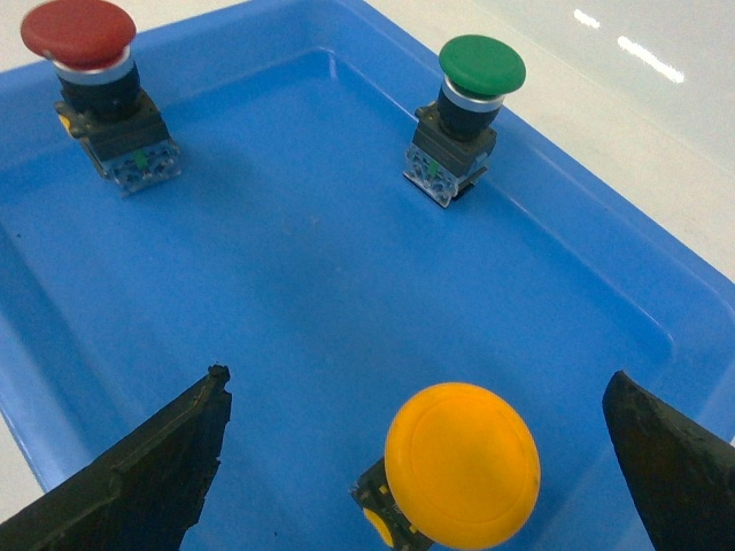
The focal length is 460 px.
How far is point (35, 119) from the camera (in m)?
0.221
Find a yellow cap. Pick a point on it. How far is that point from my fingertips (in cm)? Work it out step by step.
Where the fingertips would meet: pixel (412, 391), depth ≈ 10.1 cm
Yellow cap: pixel (463, 467), depth ≈ 10.7 cm
Ahead = object depth − fingertip depth = 10.7 − 10.1 = 0.6 cm
Right of the fingertips ≈ 1.2 cm
Down from the fingertips ≈ 1.9 cm
Total distance = √(ahead² + right² + down²) = √(0.6² + 1.2² + 1.9²) = 2.3 cm
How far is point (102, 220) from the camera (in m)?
0.215
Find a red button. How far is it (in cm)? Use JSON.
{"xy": [85, 35], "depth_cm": 16.9}
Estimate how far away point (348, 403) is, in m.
0.188
